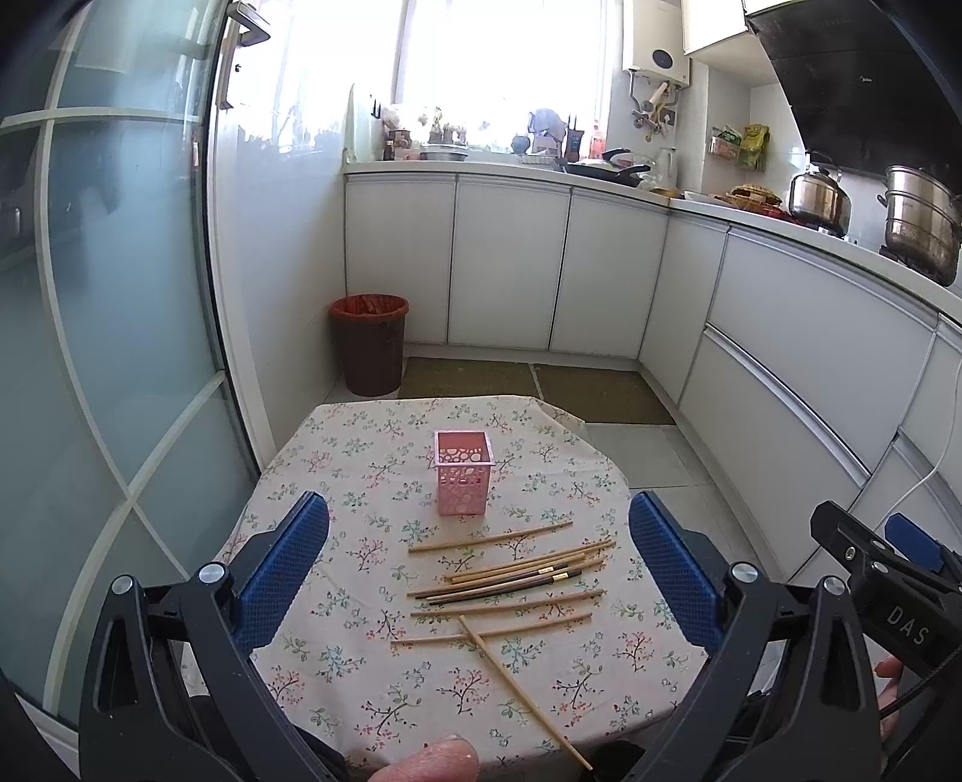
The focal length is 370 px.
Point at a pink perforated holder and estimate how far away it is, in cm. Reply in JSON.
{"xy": [461, 479], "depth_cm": 48.0}
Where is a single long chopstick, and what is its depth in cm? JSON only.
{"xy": [521, 693], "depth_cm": 29.0}
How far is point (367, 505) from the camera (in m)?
0.51
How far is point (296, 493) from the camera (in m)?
0.51
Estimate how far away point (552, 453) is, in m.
0.66
